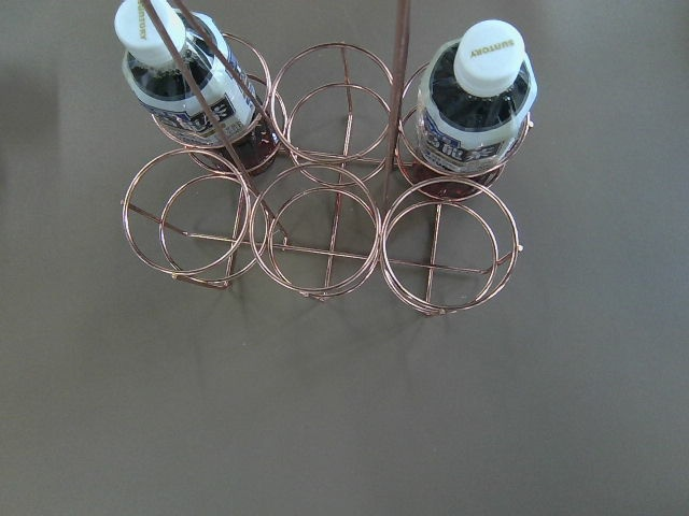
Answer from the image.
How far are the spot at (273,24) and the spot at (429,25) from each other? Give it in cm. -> ~14.5 centimetres
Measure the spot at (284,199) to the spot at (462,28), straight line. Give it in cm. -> ~22.7 centimetres
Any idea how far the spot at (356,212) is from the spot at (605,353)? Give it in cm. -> ~23.8 centimetres
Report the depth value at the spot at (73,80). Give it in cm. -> ~47.7 centimetres
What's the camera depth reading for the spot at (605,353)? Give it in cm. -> ~41.1 centimetres
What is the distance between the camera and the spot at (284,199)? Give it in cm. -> ~44.8 centimetres
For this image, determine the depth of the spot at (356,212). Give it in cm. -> ~44.2 centimetres
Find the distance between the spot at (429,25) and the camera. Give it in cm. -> ~46.2 centimetres
